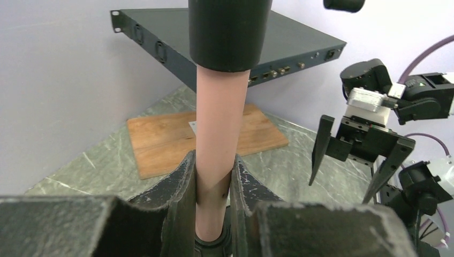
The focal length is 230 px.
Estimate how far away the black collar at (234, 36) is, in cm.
8.3
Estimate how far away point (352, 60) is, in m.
0.688
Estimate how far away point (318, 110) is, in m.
0.813
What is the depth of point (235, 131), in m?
0.106
